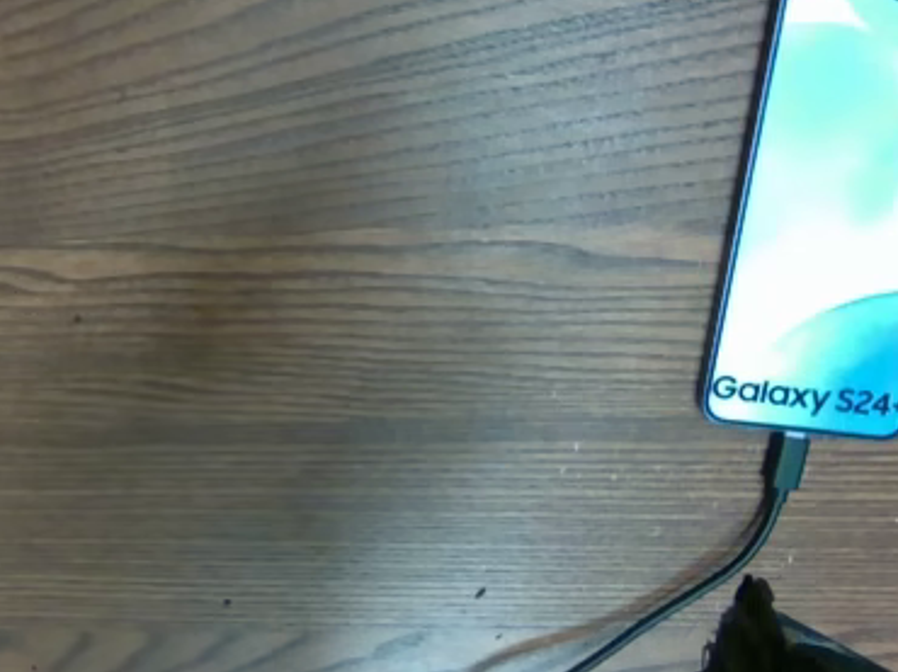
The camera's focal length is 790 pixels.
The side-to-side move that centers the gripper on the phone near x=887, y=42 is 18.1 cm right.
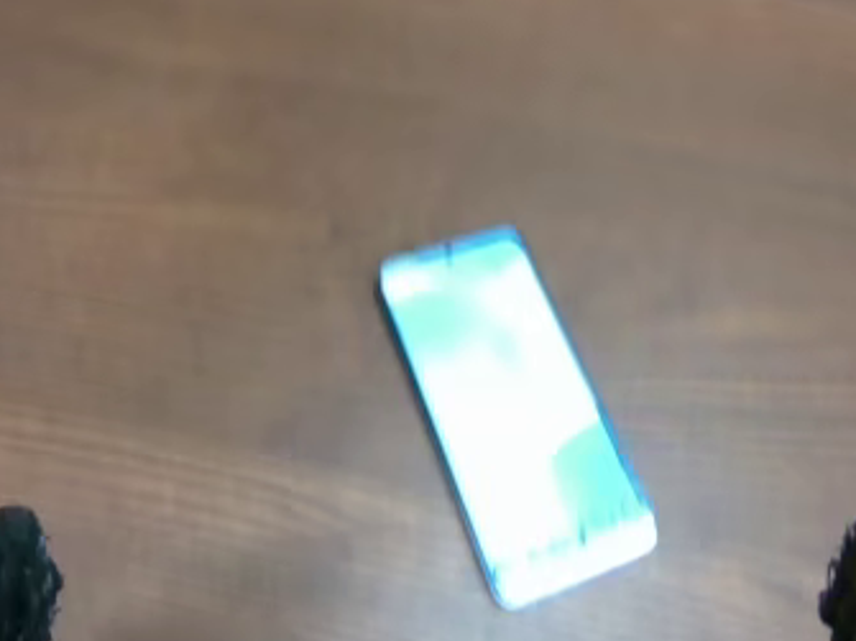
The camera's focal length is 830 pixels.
The side-to-side move that centers the gripper on the phone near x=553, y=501 is 4.0 cm right.
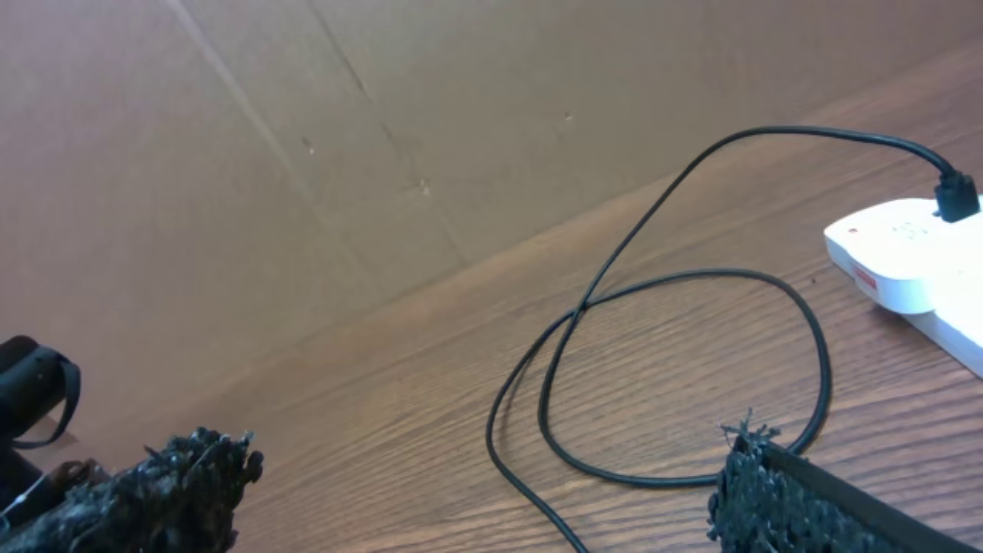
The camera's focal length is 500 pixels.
The side-to-side move that centers the gripper on the plug is 22.4 cm right.
